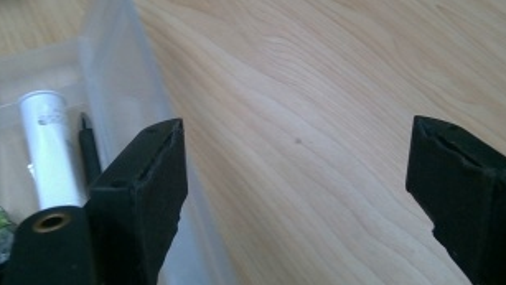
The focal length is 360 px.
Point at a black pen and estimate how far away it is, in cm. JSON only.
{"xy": [89, 154], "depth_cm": 21.3}
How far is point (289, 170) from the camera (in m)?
0.223
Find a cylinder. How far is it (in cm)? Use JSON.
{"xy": [50, 147], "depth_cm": 20.7}
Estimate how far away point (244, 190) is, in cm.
21.5
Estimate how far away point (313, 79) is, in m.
0.261
